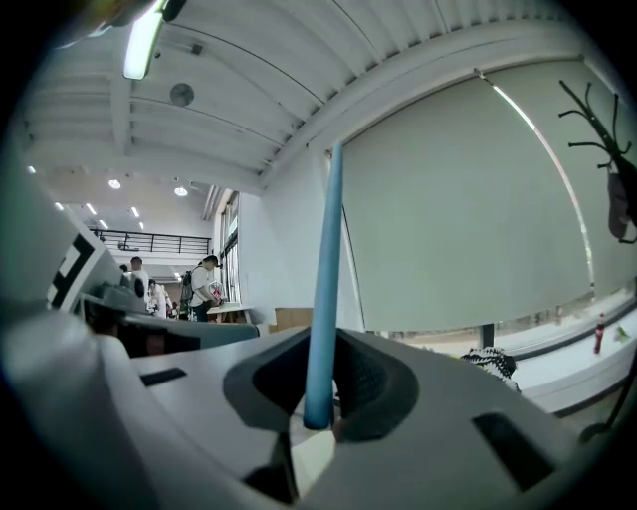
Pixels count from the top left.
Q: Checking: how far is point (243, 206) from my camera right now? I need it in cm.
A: Point (243, 206) sits about 271.0 cm away.
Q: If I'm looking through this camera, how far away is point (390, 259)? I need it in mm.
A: Approximately 1050 mm.
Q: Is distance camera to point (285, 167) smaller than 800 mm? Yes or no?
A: no
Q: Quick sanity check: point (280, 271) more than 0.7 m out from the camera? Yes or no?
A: yes
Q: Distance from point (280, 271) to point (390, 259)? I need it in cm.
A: Close to 117.6 cm.
